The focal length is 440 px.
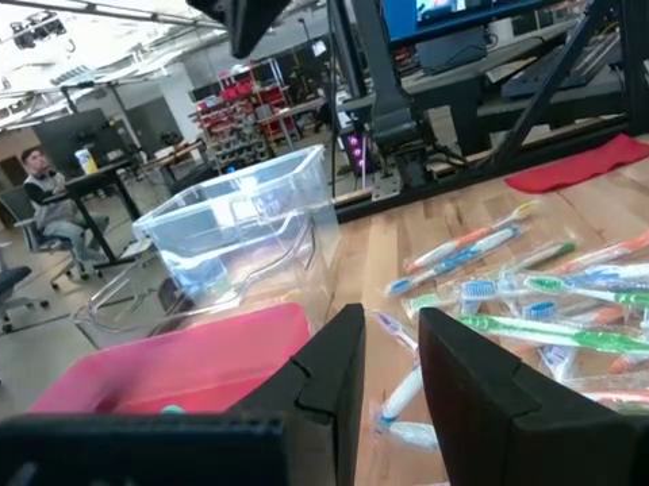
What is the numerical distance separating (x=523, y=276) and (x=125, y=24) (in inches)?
198.97

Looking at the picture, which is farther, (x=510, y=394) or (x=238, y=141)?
(x=238, y=141)

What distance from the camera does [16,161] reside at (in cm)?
453.5

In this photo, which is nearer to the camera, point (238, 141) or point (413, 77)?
point (413, 77)

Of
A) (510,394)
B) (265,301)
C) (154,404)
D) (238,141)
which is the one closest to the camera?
(510,394)

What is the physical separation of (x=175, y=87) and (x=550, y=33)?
411.5 centimetres

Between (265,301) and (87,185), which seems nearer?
(265,301)

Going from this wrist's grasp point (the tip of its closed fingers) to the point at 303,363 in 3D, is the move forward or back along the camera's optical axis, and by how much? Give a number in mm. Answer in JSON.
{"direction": "back", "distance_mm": 34}

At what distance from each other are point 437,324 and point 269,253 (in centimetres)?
49.4

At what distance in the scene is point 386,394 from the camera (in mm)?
296

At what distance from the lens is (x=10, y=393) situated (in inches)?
101.01

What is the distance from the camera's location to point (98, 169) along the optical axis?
11.870ft

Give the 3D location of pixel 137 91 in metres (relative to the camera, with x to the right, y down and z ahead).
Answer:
(-1.836, -1.496, 4.416)

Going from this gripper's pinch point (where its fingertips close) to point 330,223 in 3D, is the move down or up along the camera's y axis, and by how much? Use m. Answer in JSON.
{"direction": "up", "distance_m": 0.046}

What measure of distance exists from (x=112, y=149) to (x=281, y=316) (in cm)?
400.1

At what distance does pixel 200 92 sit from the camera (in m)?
4.515

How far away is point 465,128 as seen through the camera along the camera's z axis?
0.893 metres

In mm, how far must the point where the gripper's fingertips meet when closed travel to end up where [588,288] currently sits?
246

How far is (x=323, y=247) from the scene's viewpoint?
1.745 feet

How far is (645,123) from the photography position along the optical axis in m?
0.604

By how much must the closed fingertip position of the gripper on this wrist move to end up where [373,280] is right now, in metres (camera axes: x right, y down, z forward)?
(0.032, 0.016, 0.317)

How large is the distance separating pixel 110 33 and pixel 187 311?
4.796 m

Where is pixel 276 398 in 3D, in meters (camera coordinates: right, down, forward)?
(-0.007, 0.022, 0.063)

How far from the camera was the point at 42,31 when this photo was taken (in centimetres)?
425.9

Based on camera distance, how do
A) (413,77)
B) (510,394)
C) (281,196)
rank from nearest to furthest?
1. (510,394)
2. (281,196)
3. (413,77)

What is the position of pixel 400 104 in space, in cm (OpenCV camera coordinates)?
(11.7, -21.0, 66.1)

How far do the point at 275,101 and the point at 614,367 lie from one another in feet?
14.770
